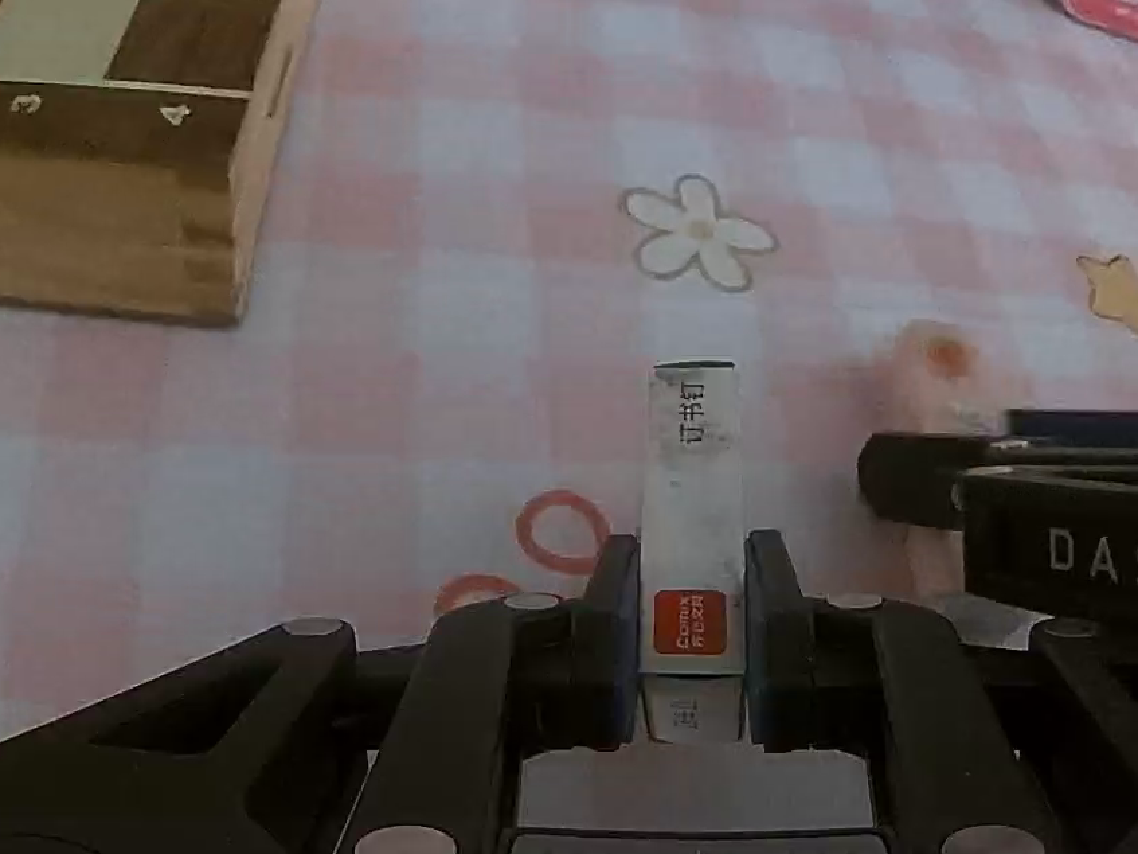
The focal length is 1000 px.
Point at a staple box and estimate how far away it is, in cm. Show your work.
Pixel: (689, 544)
Edges: (641, 550), (742, 550)
Size in the image = 742 - 641 = 101 px
True size ≈ 1.3 cm
Distance from the camera = focal length * true size / size in the image = 1000 * 1.3 / 101 = 12.9 cm
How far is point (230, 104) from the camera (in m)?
0.164
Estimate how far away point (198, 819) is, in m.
0.059
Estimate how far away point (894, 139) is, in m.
0.303
